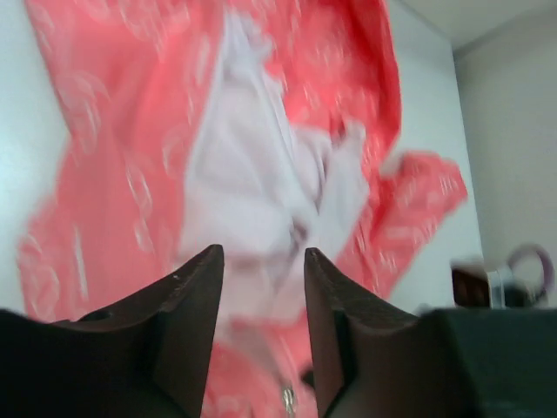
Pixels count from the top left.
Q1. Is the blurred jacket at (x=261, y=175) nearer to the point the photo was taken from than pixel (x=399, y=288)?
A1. Yes

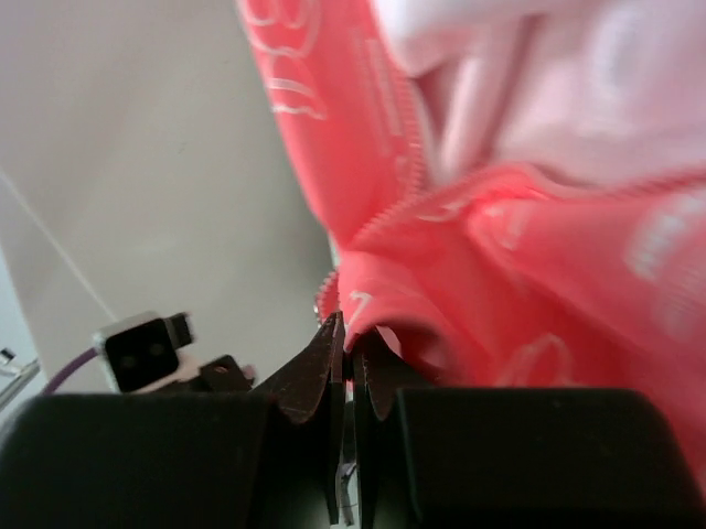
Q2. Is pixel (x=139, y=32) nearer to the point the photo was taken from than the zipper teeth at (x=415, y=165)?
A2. No

